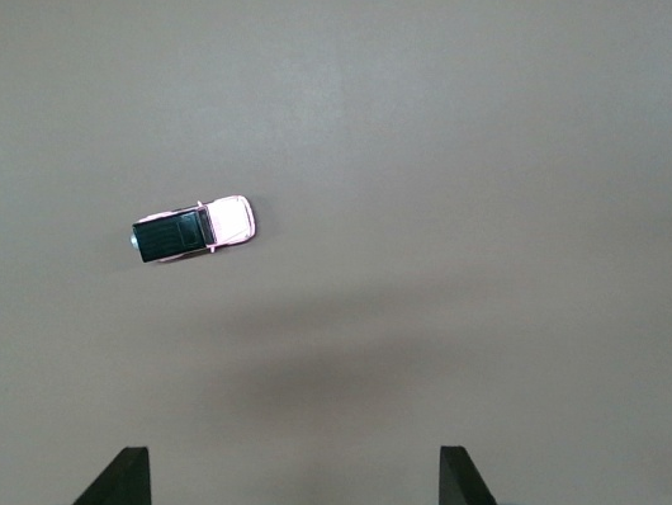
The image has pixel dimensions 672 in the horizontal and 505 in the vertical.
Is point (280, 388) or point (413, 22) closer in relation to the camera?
point (413, 22)

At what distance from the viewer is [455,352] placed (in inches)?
23.48

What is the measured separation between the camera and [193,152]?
55.5 centimetres

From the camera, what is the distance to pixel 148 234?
52.3 cm

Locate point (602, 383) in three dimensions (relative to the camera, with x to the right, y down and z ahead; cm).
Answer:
(33.2, 16.4, 60.9)

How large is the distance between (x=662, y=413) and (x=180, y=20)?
0.742m

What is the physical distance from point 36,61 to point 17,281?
0.818ft

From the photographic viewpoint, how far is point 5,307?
0.572 metres

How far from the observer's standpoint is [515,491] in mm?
627

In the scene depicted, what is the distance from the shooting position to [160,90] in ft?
1.782

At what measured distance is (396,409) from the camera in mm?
605

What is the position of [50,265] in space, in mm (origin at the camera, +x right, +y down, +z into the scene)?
(-336, 16, 567)

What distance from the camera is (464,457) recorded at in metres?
0.138

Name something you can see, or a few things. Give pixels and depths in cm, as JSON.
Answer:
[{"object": "toy", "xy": [193, 230], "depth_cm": 52.8}]

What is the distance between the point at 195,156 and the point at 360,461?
422 mm

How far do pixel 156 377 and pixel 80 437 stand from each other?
12.8cm

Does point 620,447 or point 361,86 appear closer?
point 361,86

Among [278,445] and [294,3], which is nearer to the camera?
[294,3]
